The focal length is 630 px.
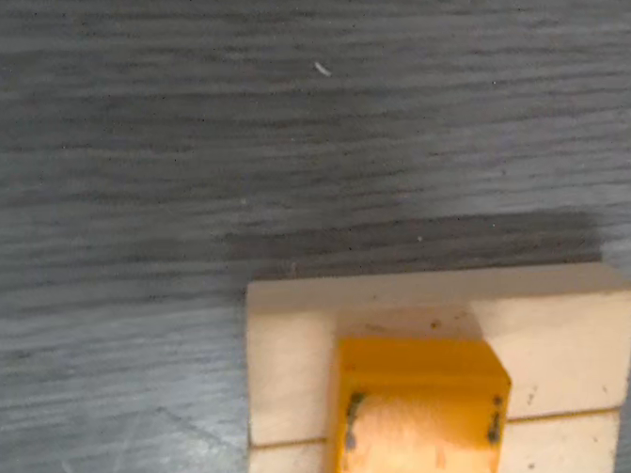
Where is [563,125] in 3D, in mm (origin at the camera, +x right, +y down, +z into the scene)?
(50, -21, 119)

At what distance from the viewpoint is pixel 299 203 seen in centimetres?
12.1

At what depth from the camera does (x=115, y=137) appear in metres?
0.115

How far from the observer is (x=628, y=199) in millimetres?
125

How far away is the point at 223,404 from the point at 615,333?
79mm

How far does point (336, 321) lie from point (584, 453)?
6.0 cm

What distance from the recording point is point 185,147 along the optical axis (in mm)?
117

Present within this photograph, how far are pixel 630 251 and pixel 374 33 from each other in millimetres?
71

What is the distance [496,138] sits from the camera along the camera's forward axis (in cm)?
11.9

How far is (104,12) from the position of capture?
0.359 feet

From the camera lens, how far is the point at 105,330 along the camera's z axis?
12.6 cm

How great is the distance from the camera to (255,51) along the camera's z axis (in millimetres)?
112

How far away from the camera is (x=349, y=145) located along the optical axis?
0.118m

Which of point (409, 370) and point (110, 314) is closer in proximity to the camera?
point (409, 370)

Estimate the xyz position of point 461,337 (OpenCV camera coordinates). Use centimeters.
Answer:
(2.7, 1.7, 11.5)

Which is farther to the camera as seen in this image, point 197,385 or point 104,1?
point 197,385

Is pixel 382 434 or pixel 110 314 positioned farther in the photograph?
pixel 110 314

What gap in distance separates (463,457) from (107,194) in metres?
0.076

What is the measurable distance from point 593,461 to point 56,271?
11.0 cm

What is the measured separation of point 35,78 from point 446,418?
0.285ft

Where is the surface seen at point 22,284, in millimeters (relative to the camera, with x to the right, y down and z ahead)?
(-52, 8, 123)
